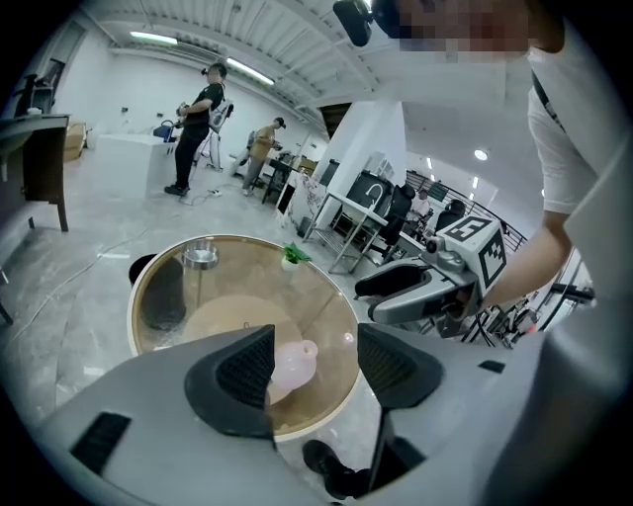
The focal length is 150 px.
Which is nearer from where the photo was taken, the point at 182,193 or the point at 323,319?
the point at 323,319

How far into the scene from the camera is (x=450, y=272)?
0.139 metres

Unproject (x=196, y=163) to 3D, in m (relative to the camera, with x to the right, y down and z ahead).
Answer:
(-3.447, -2.565, 3.196)

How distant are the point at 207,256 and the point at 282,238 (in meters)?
1.542

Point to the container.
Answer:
(296, 362)

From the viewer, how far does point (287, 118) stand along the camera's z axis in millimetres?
3700

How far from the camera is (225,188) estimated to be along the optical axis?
255.0 centimetres

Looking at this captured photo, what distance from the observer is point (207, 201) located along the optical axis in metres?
1.712

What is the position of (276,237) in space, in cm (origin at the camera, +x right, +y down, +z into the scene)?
(-50.8, -19.4, 181.6)

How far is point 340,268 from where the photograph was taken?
1.960 m

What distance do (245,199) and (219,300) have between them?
8.410 feet

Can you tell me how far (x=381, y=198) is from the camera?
2006 mm

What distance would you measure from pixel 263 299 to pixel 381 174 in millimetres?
3981

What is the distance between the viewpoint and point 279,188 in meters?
2.981

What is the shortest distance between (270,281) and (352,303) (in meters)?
0.995

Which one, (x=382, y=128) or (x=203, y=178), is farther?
(x=203, y=178)

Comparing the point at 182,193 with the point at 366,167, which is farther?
the point at 366,167

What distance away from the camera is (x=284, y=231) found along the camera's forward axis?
2.100 metres
